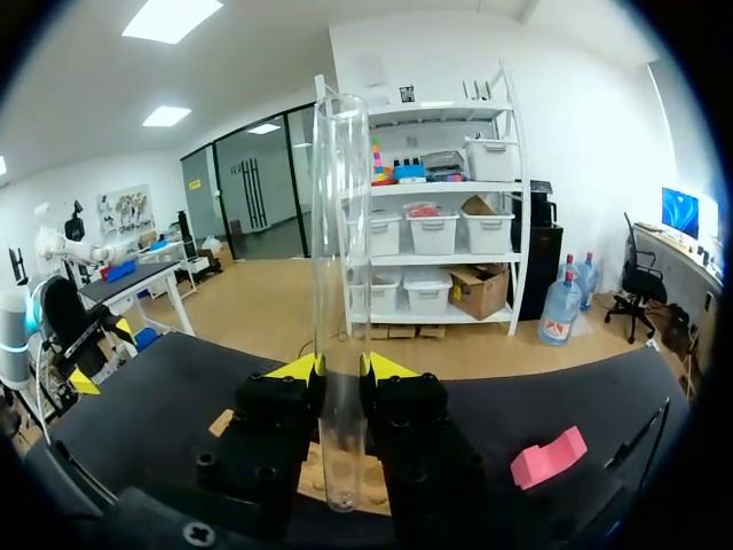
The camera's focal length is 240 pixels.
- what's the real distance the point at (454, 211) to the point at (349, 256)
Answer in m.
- roughly 1.45m
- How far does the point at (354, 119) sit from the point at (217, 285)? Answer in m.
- roughly 3.47m
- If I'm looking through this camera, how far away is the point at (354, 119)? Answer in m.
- roughly 0.09m
